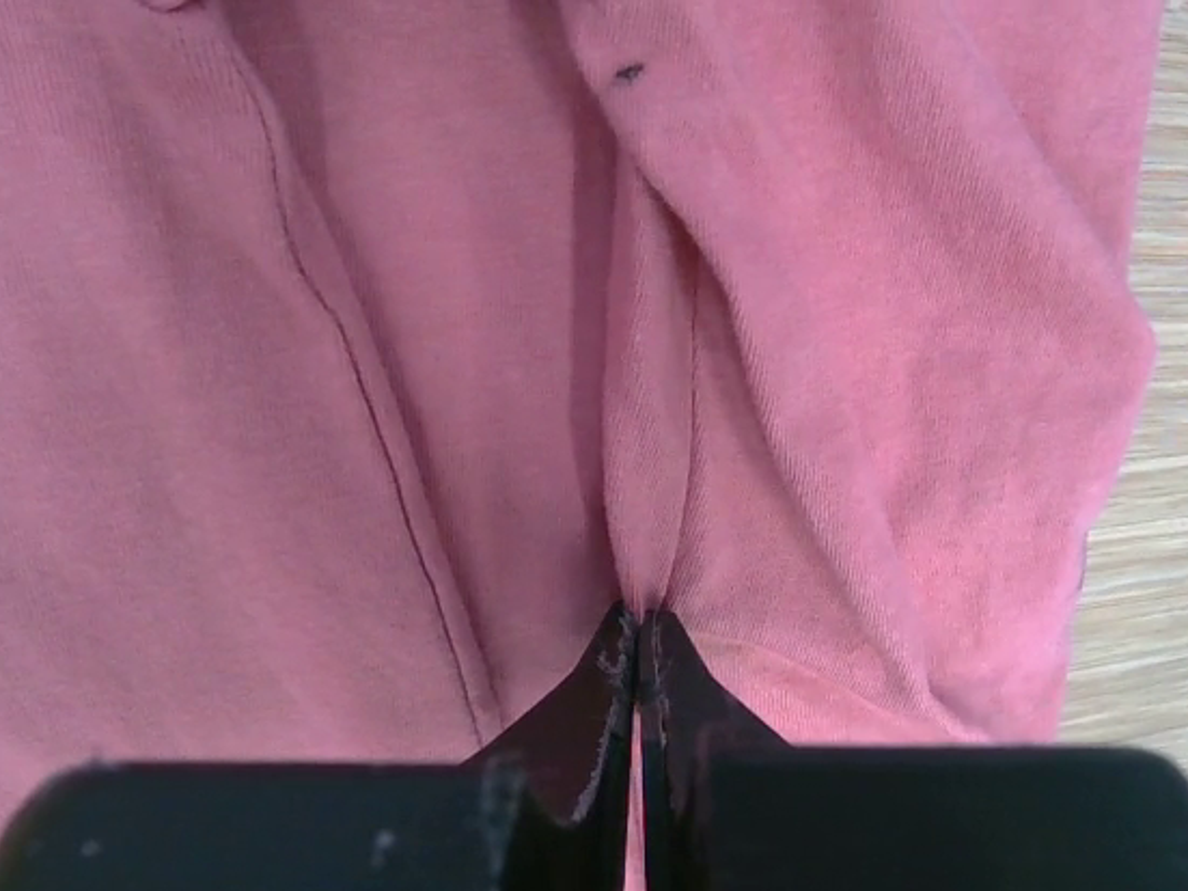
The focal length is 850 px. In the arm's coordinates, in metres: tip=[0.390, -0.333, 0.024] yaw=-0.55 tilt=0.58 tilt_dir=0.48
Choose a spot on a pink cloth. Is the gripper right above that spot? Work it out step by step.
Pink cloth: at (412, 329)
Going straight down, the gripper lands at: (631, 609)
Gap right in the picture ≈ -0.033 m
Gap up in the picture ≈ 0.052 m
Picture right, in the arm's axes = (cos(yaw), sin(yaw)) = (cos(-0.55), sin(-0.55)) = (0.853, -0.523)
Picture up, in the arm's axes = (-sin(yaw), cos(yaw)) = (0.523, 0.853)
Move = gap right × picture right + gap up × picture up = -0.033 × (0.853, -0.523) + 0.052 × (0.523, 0.853) = (-0.001, 0.062) m
New position = tip + move = (0.390, -0.333) + (-0.001, 0.062) = (0.389, -0.271) m
Distance to move = √((-0.001)² + 0.062²) = 0.062 m
Lined up (within 0.02 m)? 0.062 ≥ 0.02, so no
